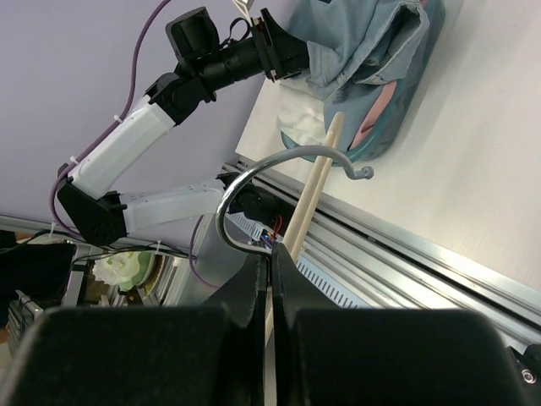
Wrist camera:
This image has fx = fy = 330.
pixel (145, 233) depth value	932mm
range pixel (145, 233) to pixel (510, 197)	844mm
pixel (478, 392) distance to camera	29mm
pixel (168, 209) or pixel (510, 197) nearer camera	pixel (510, 197)
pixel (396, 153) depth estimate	566mm
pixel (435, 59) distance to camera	553mm
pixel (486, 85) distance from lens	480mm
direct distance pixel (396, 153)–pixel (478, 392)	580mm
